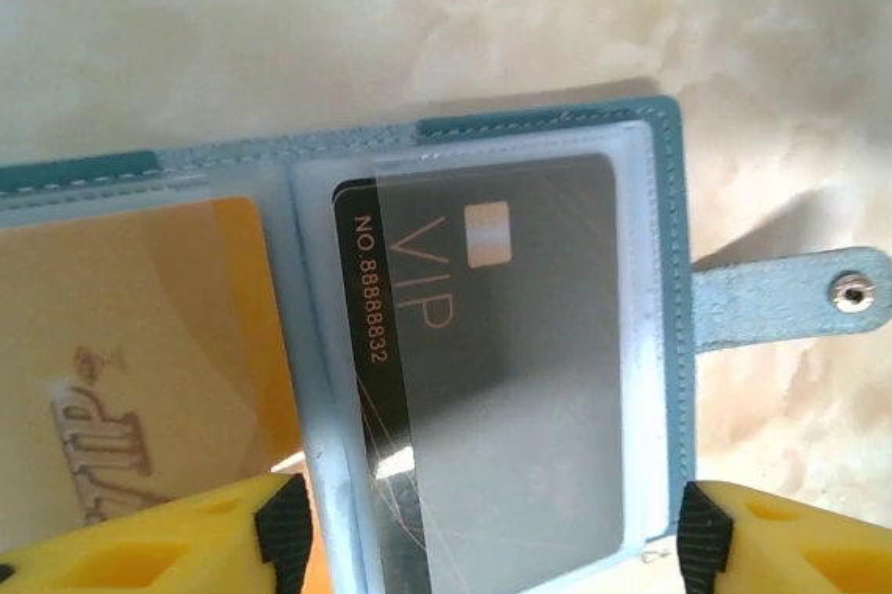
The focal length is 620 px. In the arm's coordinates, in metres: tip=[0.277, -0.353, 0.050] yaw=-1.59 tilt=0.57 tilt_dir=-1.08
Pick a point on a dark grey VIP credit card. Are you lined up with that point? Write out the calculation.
Dark grey VIP credit card: at (501, 388)
Where the gripper would land: (436, 449)
Gap right in the picture ≈ 0.013 m
Gap up in the picture ≈ 0.010 m
Picture right, in the arm's axes = (cos(yaw), sin(yaw)) = (cos(-1.59), sin(-1.59)) = (-0.019, -1.000)
Picture up, in the arm's axes = (-sin(yaw), cos(yaw)) = (1.000, -0.019)
Move = gap right * picture right + gap up * picture up = 0.013 * (-0.019, -1.000) + 0.010 * (1.000, -0.019) = (0.010, -0.013) m
Goal = tip + move = (0.277, -0.353) + (0.010, -0.013) = (0.287, -0.366) m
Length of the move = sqrt(0.010^2 + (-0.013)^2) = 0.016 m
Lined up (within 0.02 m)? 0.016 < 0.02, so yes
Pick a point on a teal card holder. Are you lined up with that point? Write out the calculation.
Teal card holder: at (670, 216)
Where the gripper would land: (436, 449)
Gap right in the picture ≈ 0.054 m
Gap up in the picture ≈ 0.041 m
Picture right, in the arm's axes = (cos(yaw), sin(yaw)) = (cos(-1.59), sin(-1.59)) = (-0.019, -1.000)
Picture up, in the arm's axes = (-sin(yaw), cos(yaw)) = (1.000, -0.019)
Move = gap right * picture right + gap up * picture up = 0.054 * (-0.019, -1.000) + 0.041 * (1.000, -0.019) = (0.040, -0.055) m
Goal = tip + move = (0.277, -0.353) + (0.040, -0.055) = (0.317, -0.408) m
Length of the move = sqrt(0.040^2 + (-0.055)^2) = 0.068 m
Lined up (within 0.02 m)? 0.068 >= 0.02, so no
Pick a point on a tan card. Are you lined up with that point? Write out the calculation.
Tan card: at (141, 372)
Where the gripper would land: (436, 449)
Gap right in the picture ≈ -0.046 m
Gap up in the picture ≈ 0.022 m
Picture right, in the arm's axes = (cos(yaw), sin(yaw)) = (cos(-1.59), sin(-1.59)) = (-0.019, -1.000)
Picture up, in the arm's axes = (-sin(yaw), cos(yaw)) = (1.000, -0.019)
Move = gap right * picture right + gap up * picture up = -0.046 * (-0.019, -1.000) + 0.022 * (1.000, -0.019) = (0.023, 0.046) m
Goal = tip + move = (0.277, -0.353) + (0.023, 0.046) = (0.300, -0.307) m
Length of the move = sqrt(0.023^2 + 0.046^2) = 0.051 m
Lined up (within 0.02 m)? 0.051 >= 0.02, so no
